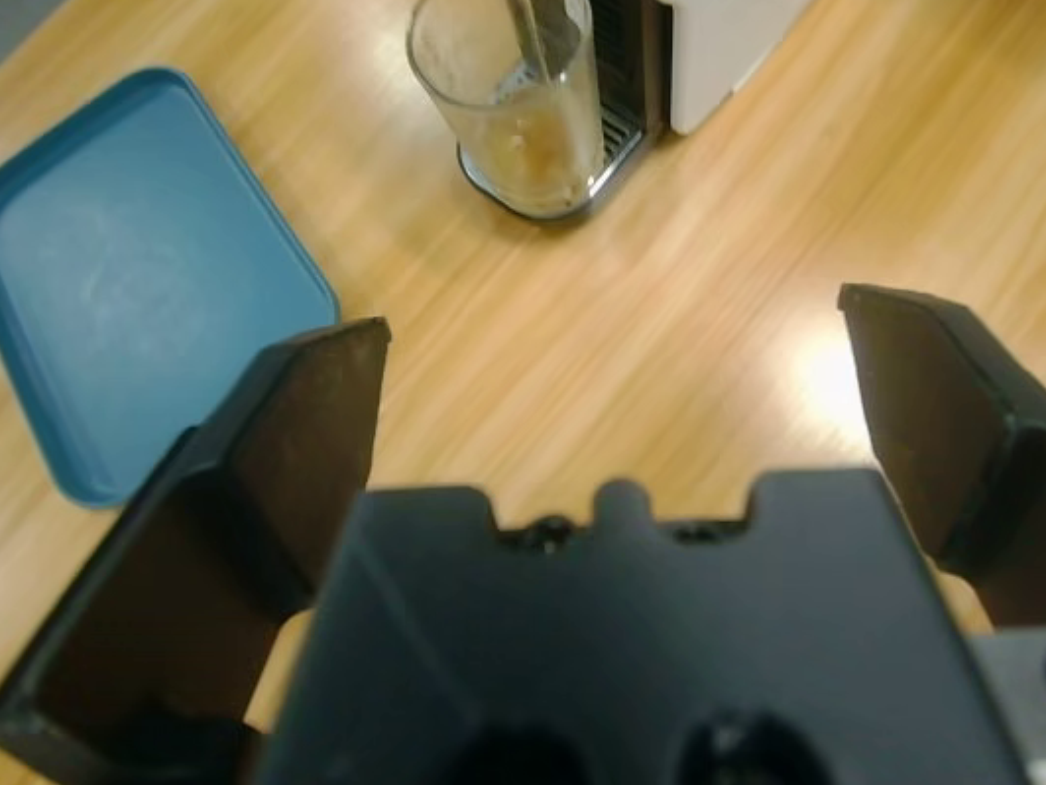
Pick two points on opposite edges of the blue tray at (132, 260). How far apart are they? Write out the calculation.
True size ~ 17.3 cm
Edge pixels: (7, 368), (265, 193)
Apparent size = sqrt((265 - 7)**2 + (368 - 193)**2) = 312 px
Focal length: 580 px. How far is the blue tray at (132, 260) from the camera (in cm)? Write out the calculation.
Depth = focal length * true size / apparent size = 580 * 17.3 / 312 = 32.2 cm
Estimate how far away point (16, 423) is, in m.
0.321
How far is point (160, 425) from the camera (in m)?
0.311
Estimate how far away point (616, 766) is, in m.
0.038
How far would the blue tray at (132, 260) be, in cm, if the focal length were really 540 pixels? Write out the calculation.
Depth = focal length * true size / apparent size = 540 * 17.3 / 312 = 29.9 cm
